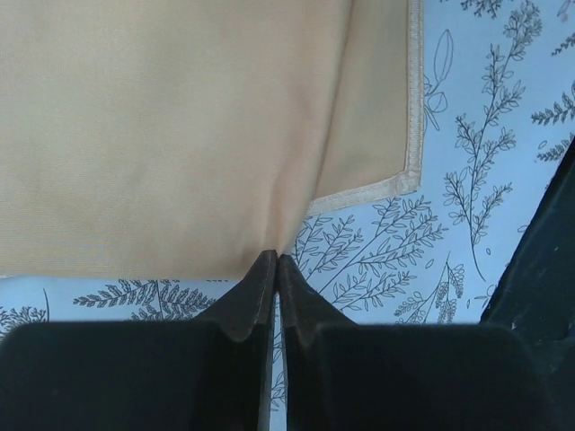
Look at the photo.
Need to know how much deeper the spot at [489, 23] is than the spot at [61, 115]. Measure in m. Just the number.
0.024
Need to know how much deeper the spot at [395, 209] is than the spot at [243, 147]. Measure in m. Just the number.
0.023
how far is the spot at [395, 209] from the spot at [61, 115] in real life
Measure in m. Just the number.
0.143
